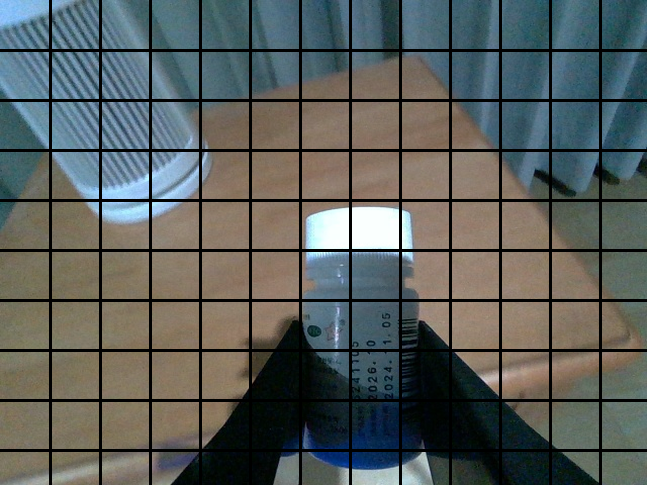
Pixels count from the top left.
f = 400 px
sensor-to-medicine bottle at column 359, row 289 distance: 87 millimeters
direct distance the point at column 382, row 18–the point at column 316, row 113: 304 millimeters
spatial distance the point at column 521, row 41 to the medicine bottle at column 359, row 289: 773 millimeters
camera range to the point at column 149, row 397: 250 millimeters
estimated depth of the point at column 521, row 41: 684 millimeters
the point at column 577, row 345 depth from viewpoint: 222 millimeters
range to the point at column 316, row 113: 429 millimeters
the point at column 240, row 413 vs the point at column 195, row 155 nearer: the point at column 240, row 413
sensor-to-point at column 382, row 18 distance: 621 millimeters
